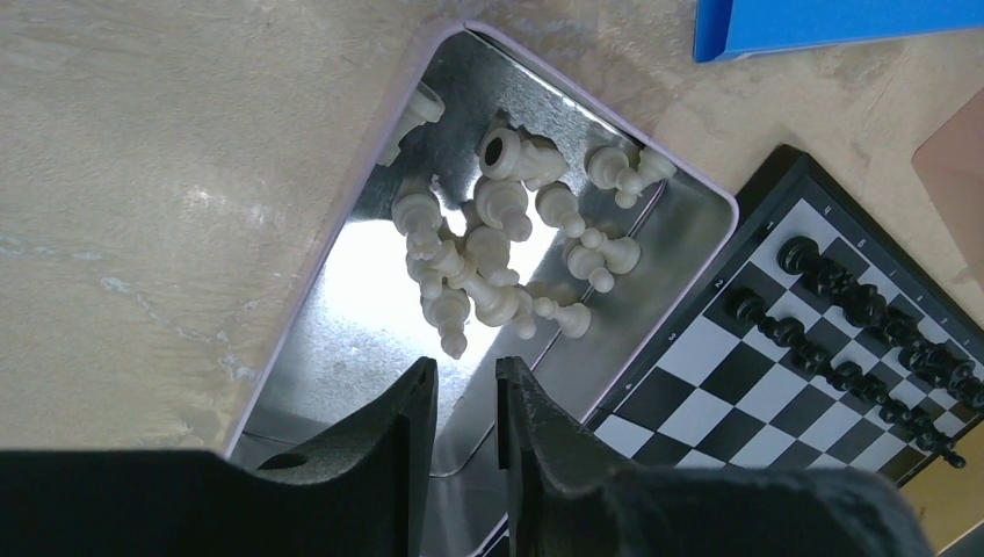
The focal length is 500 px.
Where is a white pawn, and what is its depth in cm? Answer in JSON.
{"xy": [572, 316], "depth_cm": 21.2}
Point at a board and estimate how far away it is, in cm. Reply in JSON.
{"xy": [711, 405], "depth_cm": 25.8}
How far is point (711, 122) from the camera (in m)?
0.200
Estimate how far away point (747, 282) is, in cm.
22.2
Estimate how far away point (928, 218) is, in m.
0.252
